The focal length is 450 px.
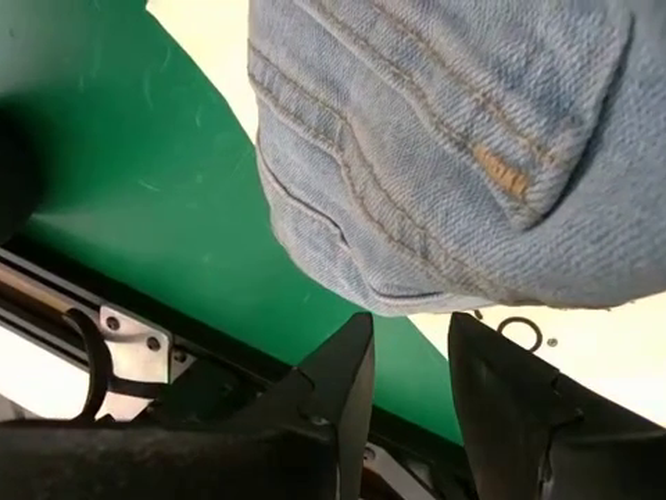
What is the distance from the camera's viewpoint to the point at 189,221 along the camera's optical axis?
0.254 metres

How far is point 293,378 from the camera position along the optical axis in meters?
0.071

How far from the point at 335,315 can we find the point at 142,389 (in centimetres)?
11.0

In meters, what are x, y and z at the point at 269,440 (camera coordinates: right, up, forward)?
(-0.005, -0.015, 0.035)

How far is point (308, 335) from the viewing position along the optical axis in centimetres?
25.4

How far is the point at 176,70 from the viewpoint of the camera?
21.7 centimetres

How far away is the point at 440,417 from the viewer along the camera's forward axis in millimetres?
242

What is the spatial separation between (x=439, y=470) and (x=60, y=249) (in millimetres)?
280

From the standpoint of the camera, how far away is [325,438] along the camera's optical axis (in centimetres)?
5.3

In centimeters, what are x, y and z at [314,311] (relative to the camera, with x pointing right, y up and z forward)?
(-1.0, -3.4, 24.6)

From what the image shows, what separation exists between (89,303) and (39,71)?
5.36 inches

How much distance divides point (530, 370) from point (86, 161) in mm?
271

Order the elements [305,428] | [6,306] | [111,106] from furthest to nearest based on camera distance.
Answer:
[6,306] → [111,106] → [305,428]

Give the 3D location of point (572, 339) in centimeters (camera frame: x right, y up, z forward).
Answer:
(10.6, -4.0, 19.3)

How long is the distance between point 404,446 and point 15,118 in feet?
0.971

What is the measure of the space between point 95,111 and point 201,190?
2.90 inches

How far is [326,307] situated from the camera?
24.1 cm

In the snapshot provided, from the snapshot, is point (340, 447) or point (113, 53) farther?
point (113, 53)

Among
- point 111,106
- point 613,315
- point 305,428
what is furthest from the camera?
point 111,106

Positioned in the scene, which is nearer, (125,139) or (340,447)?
(340,447)

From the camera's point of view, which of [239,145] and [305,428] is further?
[239,145]

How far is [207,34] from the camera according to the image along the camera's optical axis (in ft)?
0.664

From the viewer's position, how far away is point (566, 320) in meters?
0.190
